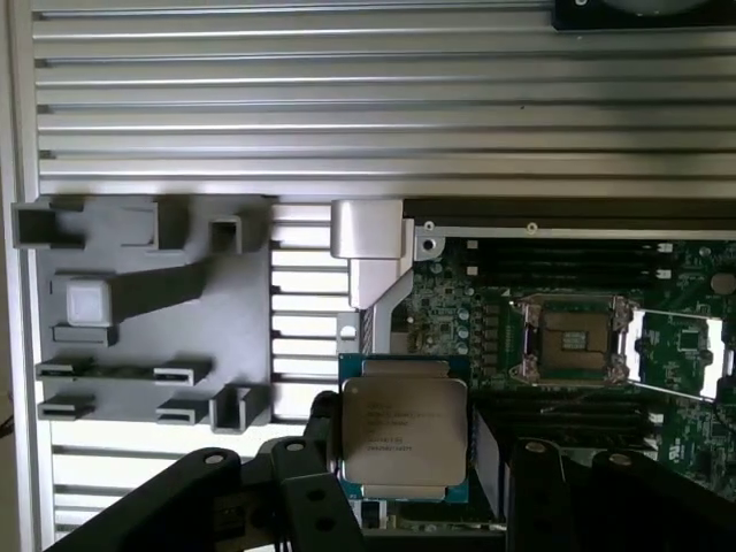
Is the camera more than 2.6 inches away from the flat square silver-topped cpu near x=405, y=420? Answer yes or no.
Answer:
Yes
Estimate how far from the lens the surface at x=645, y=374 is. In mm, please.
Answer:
370 millimetres
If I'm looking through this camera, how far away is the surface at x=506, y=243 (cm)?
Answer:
36.7 centimetres
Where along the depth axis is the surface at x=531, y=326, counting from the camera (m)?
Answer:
0.370 metres
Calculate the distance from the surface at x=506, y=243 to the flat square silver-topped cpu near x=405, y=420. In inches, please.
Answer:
10.0 inches
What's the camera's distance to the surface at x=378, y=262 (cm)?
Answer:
22.8 centimetres
